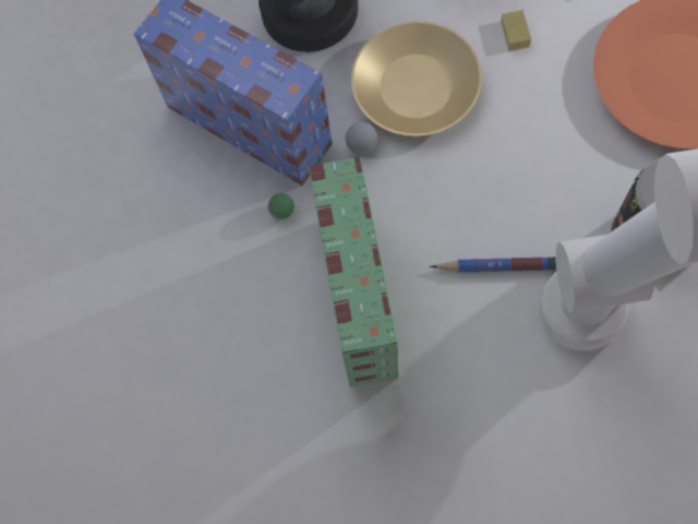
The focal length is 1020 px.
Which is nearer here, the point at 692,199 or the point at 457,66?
the point at 692,199

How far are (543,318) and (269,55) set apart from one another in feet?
1.356

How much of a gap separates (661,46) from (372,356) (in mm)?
553

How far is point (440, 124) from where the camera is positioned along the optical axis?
1.222 m

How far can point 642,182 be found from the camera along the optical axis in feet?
3.468

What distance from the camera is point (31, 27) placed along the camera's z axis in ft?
4.336

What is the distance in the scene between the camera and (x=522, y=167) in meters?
1.219

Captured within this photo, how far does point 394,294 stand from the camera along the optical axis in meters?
1.175

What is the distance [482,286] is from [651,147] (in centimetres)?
26.4

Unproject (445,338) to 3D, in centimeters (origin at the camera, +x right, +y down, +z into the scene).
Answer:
(10.8, 8.6, 115.4)

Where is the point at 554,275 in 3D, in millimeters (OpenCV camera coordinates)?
(226, 15, 1138)

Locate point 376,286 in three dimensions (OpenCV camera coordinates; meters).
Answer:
(0.028, 0.024, 1.017)

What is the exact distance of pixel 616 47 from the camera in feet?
4.102

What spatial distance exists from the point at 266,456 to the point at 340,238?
0.265m

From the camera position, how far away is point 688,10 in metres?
1.259

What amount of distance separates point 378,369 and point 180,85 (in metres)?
0.397

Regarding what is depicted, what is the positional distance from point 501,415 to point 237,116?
1.448 feet

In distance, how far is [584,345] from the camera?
3.664 feet

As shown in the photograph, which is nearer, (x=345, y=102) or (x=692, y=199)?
(x=692, y=199)

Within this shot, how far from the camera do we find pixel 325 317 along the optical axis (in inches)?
46.07
